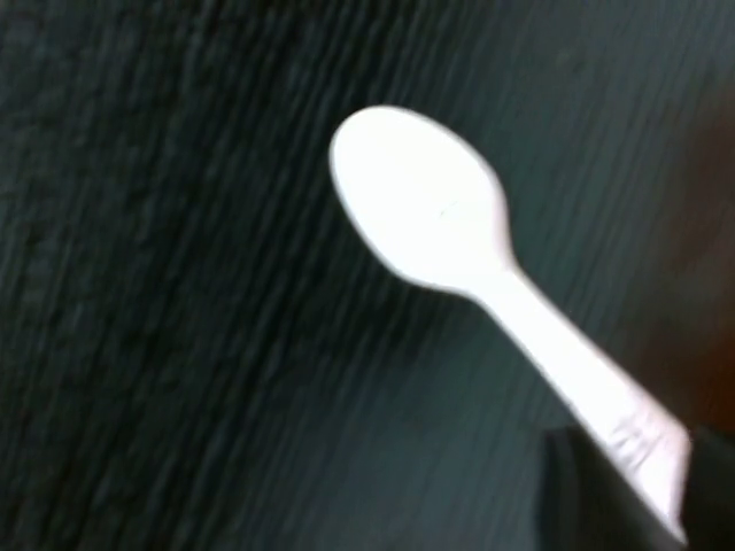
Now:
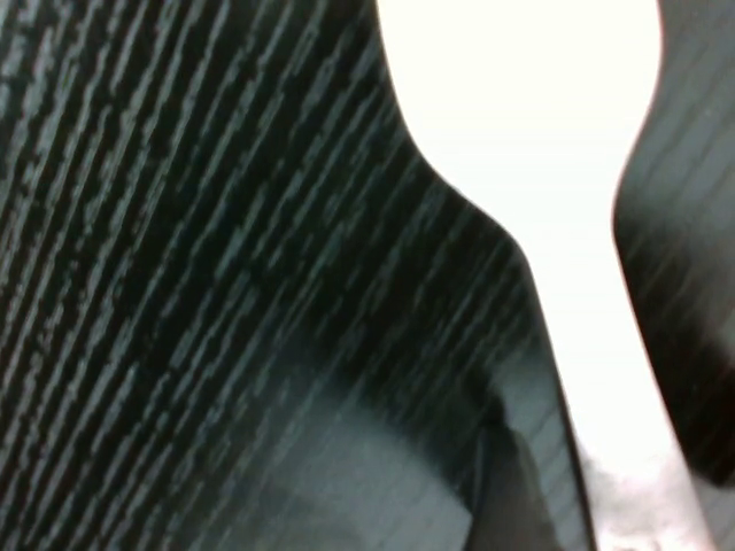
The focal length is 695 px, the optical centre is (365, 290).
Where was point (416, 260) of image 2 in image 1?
[217, 470]
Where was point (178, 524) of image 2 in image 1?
out of view
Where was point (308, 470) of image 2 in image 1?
out of view
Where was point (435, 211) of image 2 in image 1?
[222, 441]
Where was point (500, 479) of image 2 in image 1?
on the gripper
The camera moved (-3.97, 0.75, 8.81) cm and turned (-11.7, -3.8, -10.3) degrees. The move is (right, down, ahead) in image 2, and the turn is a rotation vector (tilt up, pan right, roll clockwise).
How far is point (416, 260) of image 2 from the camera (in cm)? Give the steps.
In image 1: (217, 470)
Lens distortion: small
Corrected for the turn = (217, 470) rotated by (11.7, 3.8, 10.3) degrees = (252, 300)
Parallax in x = 252 - 416 = -164 px
Pixels from centre = 252 - 365 = -113 px
Depth = (focal length * move right - pixels from centre * move ahead) / parallax = (695 * (-3.97) - (-113) * 8.81) / (-164) = (-2759.15 - (-995.53)) / (-164) = -1763.62 / (-164) = 10.8 cm
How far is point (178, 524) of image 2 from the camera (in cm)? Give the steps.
In image 1: out of view, so can't triangulate
Depth by eye ≈ 12.5 cm
